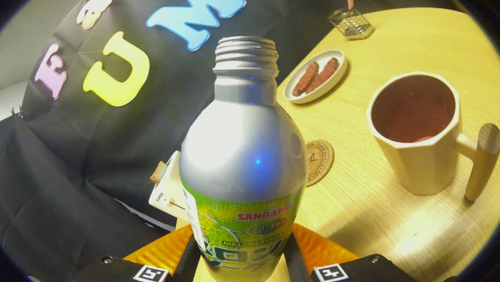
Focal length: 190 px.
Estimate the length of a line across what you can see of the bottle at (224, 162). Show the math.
True span ~ 5.9 cm
Endpoints: (178, 162), (307, 162)
Span in pixels = 307 - 178 = 129 px
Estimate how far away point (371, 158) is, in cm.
22.4
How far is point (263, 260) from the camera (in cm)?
10.3
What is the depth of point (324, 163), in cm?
28.9
